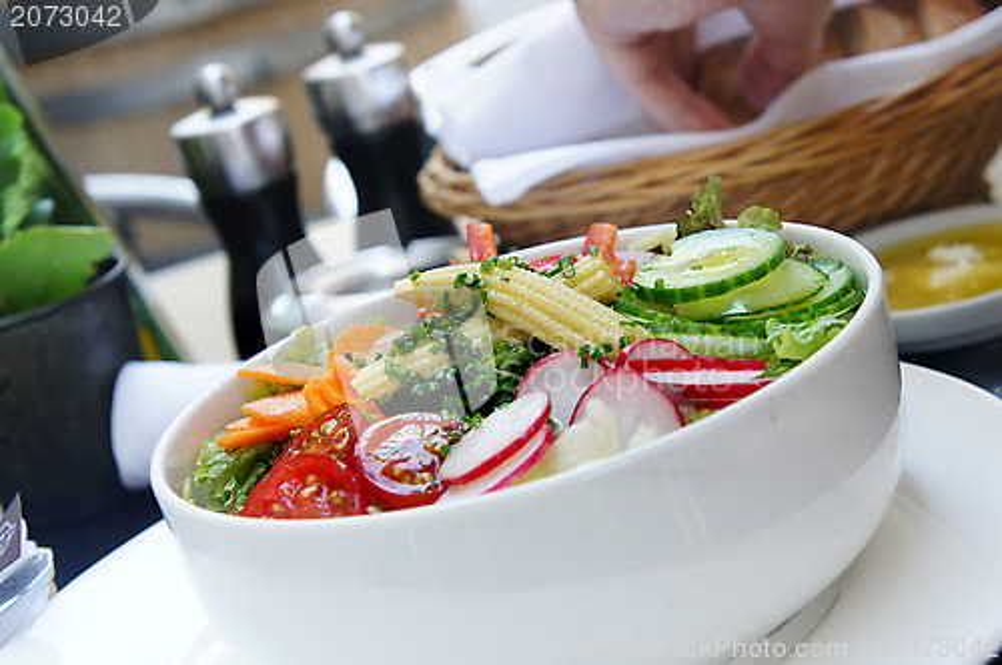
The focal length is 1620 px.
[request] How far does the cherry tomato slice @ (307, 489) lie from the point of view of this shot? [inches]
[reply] The camera is 16.5 in from the cherry tomato slice @ (307, 489).
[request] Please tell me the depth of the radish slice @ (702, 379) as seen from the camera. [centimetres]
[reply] 40.6 cm.
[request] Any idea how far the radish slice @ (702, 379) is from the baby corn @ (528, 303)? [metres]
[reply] Approximately 0.068 m.
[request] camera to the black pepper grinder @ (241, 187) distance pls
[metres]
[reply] About 0.817 m from the camera.
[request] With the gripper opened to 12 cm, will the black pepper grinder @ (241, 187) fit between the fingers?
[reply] yep
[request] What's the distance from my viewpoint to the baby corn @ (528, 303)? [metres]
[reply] Its depth is about 0.455 m.
